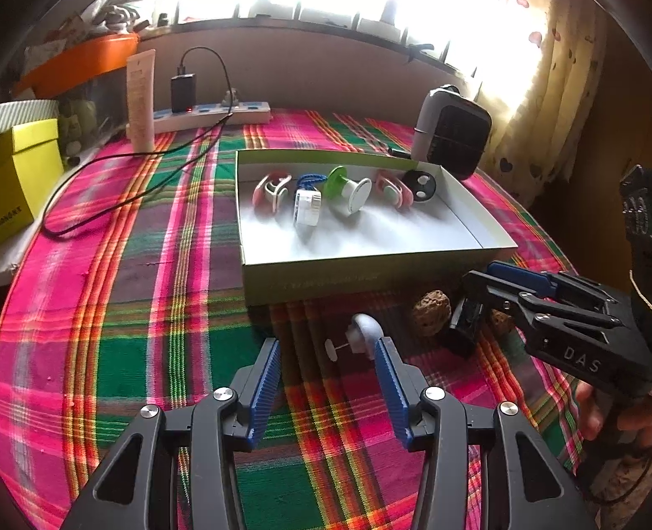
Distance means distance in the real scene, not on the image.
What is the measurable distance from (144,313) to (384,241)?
187 millimetres

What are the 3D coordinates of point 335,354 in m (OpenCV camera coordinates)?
(0.005, 0.048, 0.133)

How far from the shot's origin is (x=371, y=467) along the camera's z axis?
0.10 meters

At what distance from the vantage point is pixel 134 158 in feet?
0.83

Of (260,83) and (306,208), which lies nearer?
(306,208)

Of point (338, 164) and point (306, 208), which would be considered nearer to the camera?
point (306, 208)

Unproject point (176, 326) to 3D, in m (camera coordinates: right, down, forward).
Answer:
(-0.087, 0.034, 0.128)

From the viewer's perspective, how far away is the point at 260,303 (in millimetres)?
147

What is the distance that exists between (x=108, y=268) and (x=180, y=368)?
0.10 m

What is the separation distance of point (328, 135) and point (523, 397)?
0.42 meters

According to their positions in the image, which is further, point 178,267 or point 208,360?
point 178,267

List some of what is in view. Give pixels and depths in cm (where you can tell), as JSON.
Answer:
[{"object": "black clip-like block", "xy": [466, 325], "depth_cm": 14.3}, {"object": "yellow box", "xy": [19, 174]}, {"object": "tube", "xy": [141, 101], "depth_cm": 20.9}, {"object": "shallow green-sided box", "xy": [370, 279], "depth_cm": 15.8}]

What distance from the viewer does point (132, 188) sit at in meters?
0.21

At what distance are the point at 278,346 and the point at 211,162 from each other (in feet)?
0.78

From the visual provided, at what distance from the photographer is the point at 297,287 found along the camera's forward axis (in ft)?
0.47

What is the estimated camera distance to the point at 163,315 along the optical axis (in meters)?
0.13

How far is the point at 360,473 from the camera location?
94mm

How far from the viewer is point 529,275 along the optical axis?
0.14 meters
